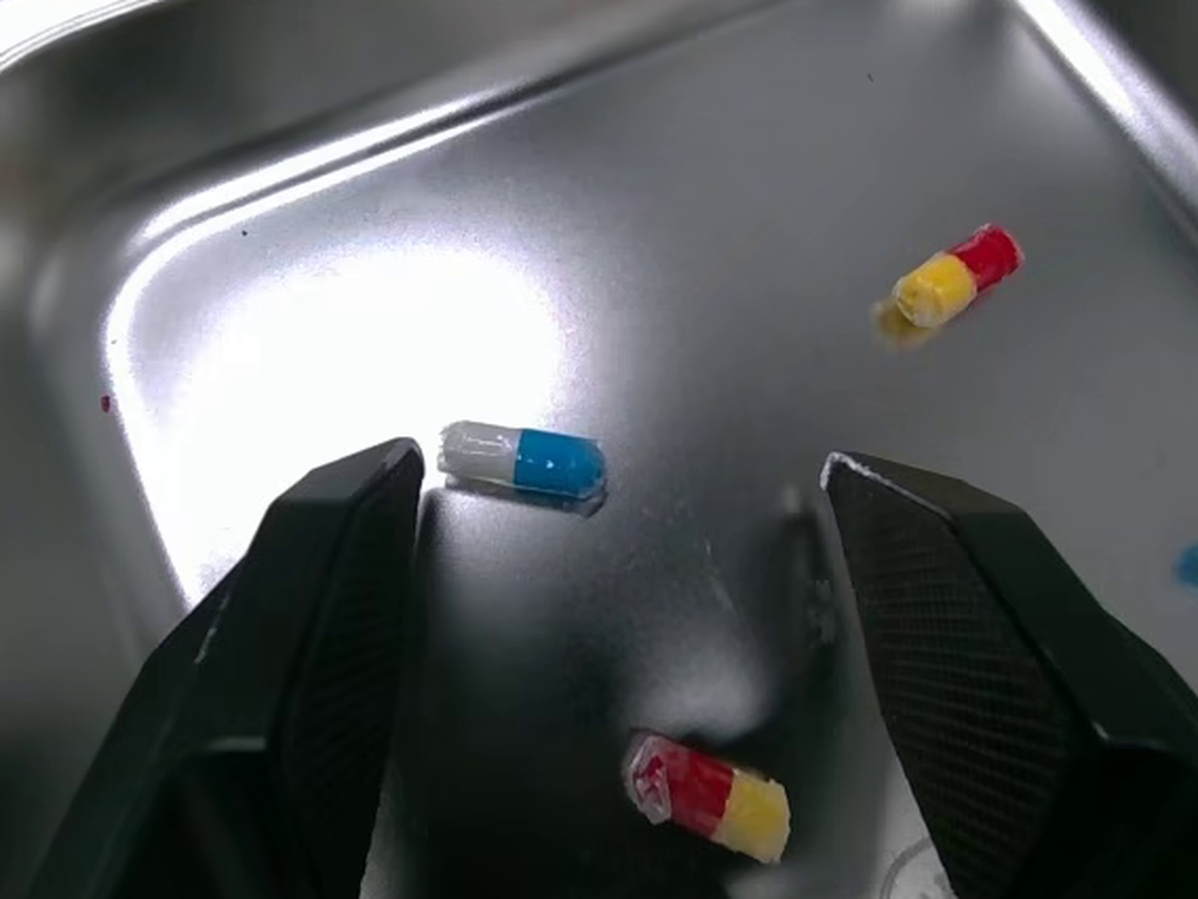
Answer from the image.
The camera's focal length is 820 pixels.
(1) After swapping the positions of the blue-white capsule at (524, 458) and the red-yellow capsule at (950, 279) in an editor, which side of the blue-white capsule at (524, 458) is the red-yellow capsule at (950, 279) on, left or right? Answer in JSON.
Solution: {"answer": "left"}
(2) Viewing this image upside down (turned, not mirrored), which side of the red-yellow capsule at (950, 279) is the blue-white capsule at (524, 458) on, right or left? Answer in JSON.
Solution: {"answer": "right"}
